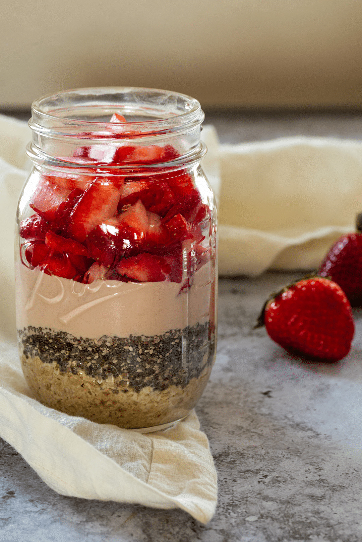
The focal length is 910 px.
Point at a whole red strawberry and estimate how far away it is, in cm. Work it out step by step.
Location: (310, 319)
Edge pixels: (266, 302), (353, 336)
Span in pixels = √((353 − 266)² + (336 − 302)²) = 93 px
Real span ≈ 4.5 cm
Distance from the camera = focal length × real span ÷ span in pixels = 910 × 4.5 ÷ 93 = 44.0 cm
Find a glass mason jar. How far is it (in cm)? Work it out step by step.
Location: (118, 258)
Edge pixels: (115, 90), (121, 426)
Span in pixels = √((121 − 115)² + (426 − 90)²) = 336 px
Real span ≈ 13.1 cm
Distance from the camera = focal length × real span ÷ span in pixels = 910 × 13.1 ÷ 336 = 35.5 cm
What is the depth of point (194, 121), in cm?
36.0
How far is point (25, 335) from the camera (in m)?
0.372
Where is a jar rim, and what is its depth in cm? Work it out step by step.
Location: (112, 103)
Edge pixels: (32, 111), (200, 109)
Span in pixels = √((200 − 32)² + (111 − 109)²) = 168 px
Real span ≈ 7.1 cm
Distance from the camera = focal length × real span ÷ span in pixels = 910 × 7.1 ÷ 168 = 38.5 cm
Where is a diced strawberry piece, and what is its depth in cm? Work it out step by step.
Location: (144, 154)
Edge pixels: (114, 154), (176, 153)
Span in pixels = √((176 − 114)² + (154 − 153)²) = 62 px
Real span ≈ 2.4 cm
Distance from the camera = focal length × real span ÷ span in pixels = 910 × 2.4 ÷ 62 = 35.2 cm
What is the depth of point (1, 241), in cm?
44.5
